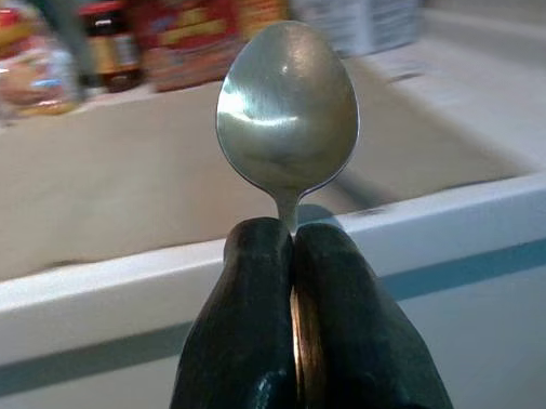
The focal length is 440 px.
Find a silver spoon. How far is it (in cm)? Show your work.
Position in the image: (287, 105)
Edges: (231, 64), (344, 165)
Span in pixels = sqrt((344 - 231)**2 + (165 - 64)**2) = 152 px
True span ~ 4.6 cm
Depth = focal length * true span / span in pixels = 440 * 4.6 / 152 = 13.3 cm
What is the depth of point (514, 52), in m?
0.414
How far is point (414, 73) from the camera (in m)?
0.431
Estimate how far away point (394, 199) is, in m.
0.230
